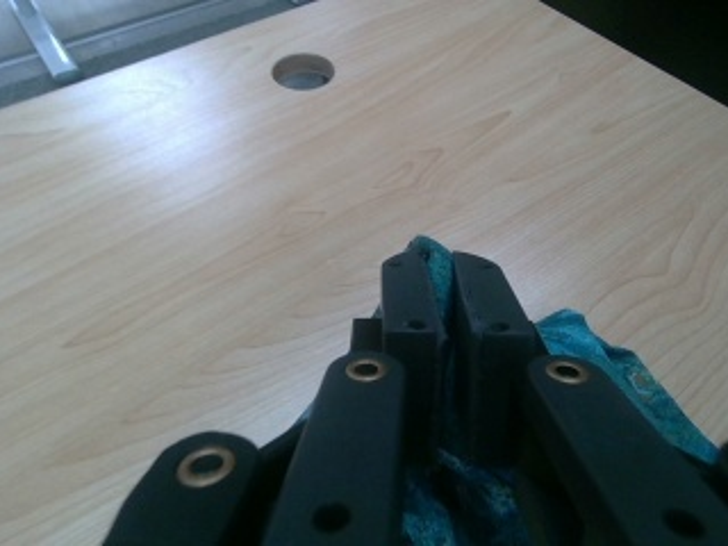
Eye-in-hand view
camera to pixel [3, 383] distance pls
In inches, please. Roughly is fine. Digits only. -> 10
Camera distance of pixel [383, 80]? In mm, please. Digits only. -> 387
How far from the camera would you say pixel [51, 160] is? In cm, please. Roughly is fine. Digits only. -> 33
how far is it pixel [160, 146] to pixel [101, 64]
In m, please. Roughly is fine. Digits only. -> 1.36
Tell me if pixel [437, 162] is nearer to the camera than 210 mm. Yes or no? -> No.
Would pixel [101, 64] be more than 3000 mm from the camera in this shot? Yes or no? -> No.
